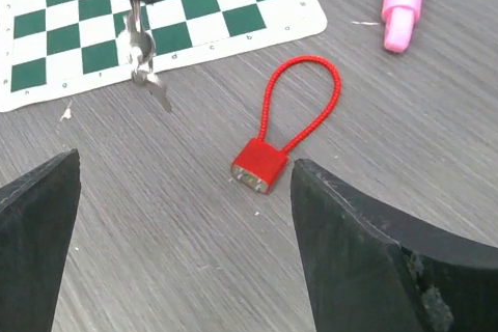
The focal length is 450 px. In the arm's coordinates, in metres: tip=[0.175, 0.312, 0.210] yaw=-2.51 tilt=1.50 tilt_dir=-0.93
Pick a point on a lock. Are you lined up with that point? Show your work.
Lock: at (258, 166)
Spot straight below the gripper: (231, 304)
Error right in the image ~ 0.027 m
Error up in the image ~ 0.092 m
Image right, in the arm's axes = (cos(yaw), sin(yaw)) = (cos(-2.51), sin(-2.51)) = (-0.807, -0.590)
Image up, in the arm's axes = (-sin(yaw), cos(yaw)) = (0.590, -0.807)
Move = error right * image right + error up * image up = 0.027 * (-0.807, -0.590) + 0.092 * (0.590, -0.807) = (0.032, -0.090) m
Target = tip + move = (0.175, 0.312) + (0.032, -0.090) = (0.207, 0.222) m
Distance to move = sqrt(0.032**2 + (-0.090)**2) = 0.096 m
Lined up (within 0.02 m)? 0.096 >= 0.02, so no
